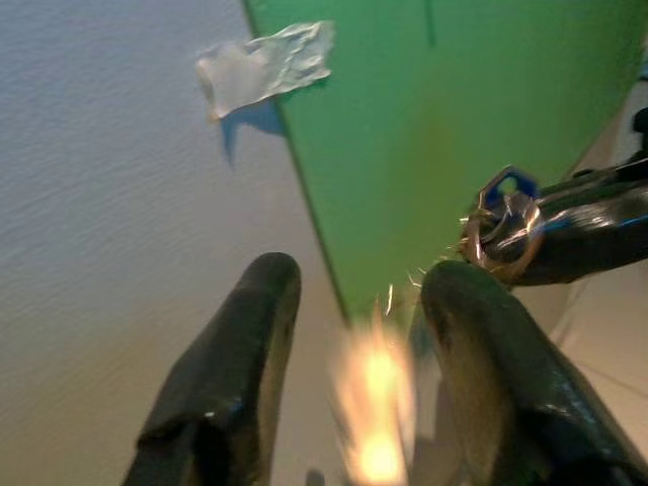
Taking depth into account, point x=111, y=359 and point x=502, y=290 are 18.0 cm apart.
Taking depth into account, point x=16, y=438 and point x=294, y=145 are 17.9 cm apart.
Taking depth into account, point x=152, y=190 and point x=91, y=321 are 6.3 cm apart.
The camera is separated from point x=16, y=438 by 17.3 cm.
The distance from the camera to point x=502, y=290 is 8.0 cm.
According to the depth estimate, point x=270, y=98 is 19.2 cm from the camera.
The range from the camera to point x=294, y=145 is 21.1 cm.
